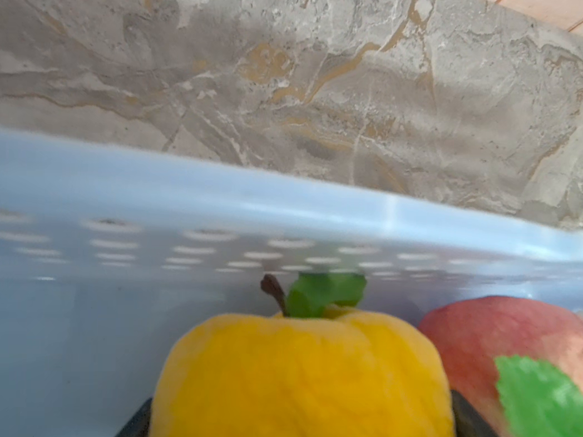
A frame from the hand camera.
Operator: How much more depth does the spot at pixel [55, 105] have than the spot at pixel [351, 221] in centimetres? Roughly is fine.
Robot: 6
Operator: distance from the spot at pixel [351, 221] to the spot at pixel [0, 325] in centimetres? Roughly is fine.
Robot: 10
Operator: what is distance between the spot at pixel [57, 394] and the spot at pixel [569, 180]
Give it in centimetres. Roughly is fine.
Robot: 27
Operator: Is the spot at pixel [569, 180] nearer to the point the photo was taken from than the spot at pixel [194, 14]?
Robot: No.
